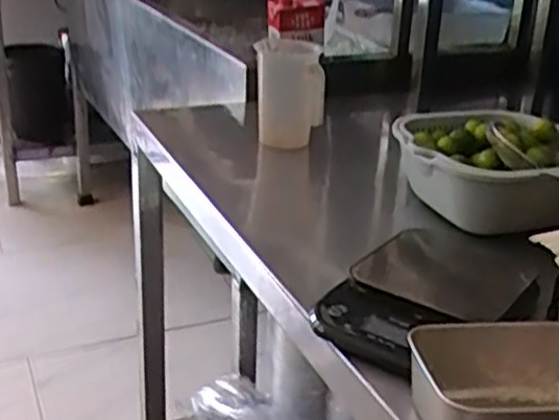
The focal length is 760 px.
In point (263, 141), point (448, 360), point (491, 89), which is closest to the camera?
point (448, 360)

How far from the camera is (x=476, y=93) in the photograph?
1.497 m

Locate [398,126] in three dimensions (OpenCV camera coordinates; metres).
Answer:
(0.136, -0.095, 0.864)

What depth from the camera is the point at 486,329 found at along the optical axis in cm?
53.5

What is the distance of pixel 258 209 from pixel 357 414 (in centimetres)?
38.2

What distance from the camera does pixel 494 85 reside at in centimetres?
152.9

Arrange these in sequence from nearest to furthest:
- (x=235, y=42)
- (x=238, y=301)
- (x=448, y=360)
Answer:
(x=448, y=360), (x=238, y=301), (x=235, y=42)

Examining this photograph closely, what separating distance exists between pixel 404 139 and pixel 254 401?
716mm

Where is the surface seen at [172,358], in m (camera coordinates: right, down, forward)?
(-0.254, 0.354, 1.825)

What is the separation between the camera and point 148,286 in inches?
48.96

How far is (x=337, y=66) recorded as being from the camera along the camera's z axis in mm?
1302

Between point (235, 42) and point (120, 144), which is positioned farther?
point (120, 144)

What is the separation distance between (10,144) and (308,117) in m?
1.895

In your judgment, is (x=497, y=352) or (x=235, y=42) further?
(x=235, y=42)

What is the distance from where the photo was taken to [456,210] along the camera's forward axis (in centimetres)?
77.0

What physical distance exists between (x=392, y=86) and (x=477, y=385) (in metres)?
0.897

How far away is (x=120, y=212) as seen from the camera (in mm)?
2499

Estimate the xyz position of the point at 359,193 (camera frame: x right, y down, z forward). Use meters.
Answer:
(0.164, -0.033, 1.555)

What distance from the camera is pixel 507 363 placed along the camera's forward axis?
546mm

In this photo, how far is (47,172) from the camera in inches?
106.34

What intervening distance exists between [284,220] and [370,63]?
0.373m

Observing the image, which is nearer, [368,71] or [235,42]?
[368,71]

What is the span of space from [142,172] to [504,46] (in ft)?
2.538
